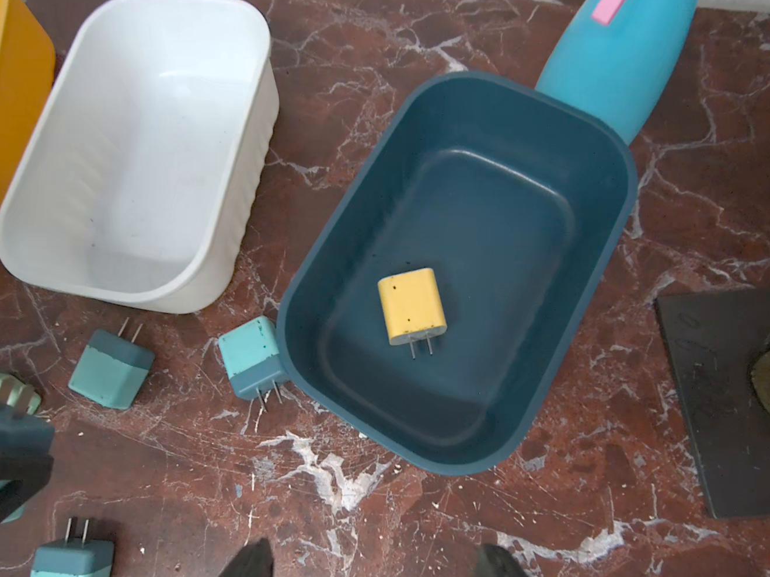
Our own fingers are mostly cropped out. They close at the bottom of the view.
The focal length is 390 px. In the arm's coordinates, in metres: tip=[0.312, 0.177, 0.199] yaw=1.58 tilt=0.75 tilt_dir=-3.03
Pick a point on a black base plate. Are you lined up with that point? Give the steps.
Black base plate: at (728, 451)
Where the gripper would land if lowered vertically: (397, 495)
Offset right in the picture ≈ 0.225 m
Offset up in the picture ≈ 0.030 m
Picture right, in the arm's axes = (cos(yaw), sin(yaw)) = (cos(1.58), sin(1.58)) = (-0.009, 1.000)
Picture up, in the arm's axes = (-sin(yaw), cos(yaw)) = (-1.000, -0.009)
Move = offset right × picture right + offset up × picture up = 0.225 × (-0.009, 1.000) + 0.030 × (-1.000, -0.009) = (-0.032, 0.225) m
Goal = tip + move = (0.312, 0.177) + (-0.032, 0.225) = (0.280, 0.402) m
Length of the move = √((-0.032)² + 0.225²) = 0.227 m
Lined up (within 0.02 m)? 0.227 ≥ 0.02, so no
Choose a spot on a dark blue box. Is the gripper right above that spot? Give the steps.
Dark blue box: at (478, 227)
Where the gripper would land if lowered vertically: (397, 495)
Offset right in the picture ≈ 0.068 m
Offset up in the picture ≈ 0.192 m
Picture right, in the arm's axes = (cos(yaw), sin(yaw)) = (cos(1.58), sin(1.58)) = (-0.009, 1.000)
Picture up, in the arm's axes = (-sin(yaw), cos(yaw)) = (-1.000, -0.009)
Move = offset right × picture right + offset up × picture up = 0.068 × (-0.009, 1.000) + 0.192 × (-1.000, -0.009) = (-0.193, 0.066) m
Goal = tip + move = (0.312, 0.177) + (-0.193, 0.066) = (0.119, 0.243) m
Length of the move = √((-0.193)² + 0.066²) = 0.204 m
Lined up (within 0.02 m)? 0.204 ≥ 0.02, so no
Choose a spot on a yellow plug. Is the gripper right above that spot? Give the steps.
Yellow plug: at (413, 308)
Where the gripper would land if lowered vertically: (397, 495)
Offset right in the picture ≈ 0.013 m
Offset up in the picture ≈ 0.119 m
Picture right, in the arm's axes = (cos(yaw), sin(yaw)) = (cos(1.58), sin(1.58)) = (-0.009, 1.000)
Picture up, in the arm's axes = (-sin(yaw), cos(yaw)) = (-1.000, -0.009)
Move = offset right × picture right + offset up × picture up = 0.013 × (-0.009, 1.000) + 0.119 × (-1.000, -0.009) = (-0.119, 0.012) m
Goal = tip + move = (0.312, 0.177) + (-0.119, 0.012) = (0.193, 0.189) m
Length of the move = √((-0.119)² + 0.012²) = 0.120 m
Lined up (within 0.02 m)? 0.120 ≥ 0.02, so no
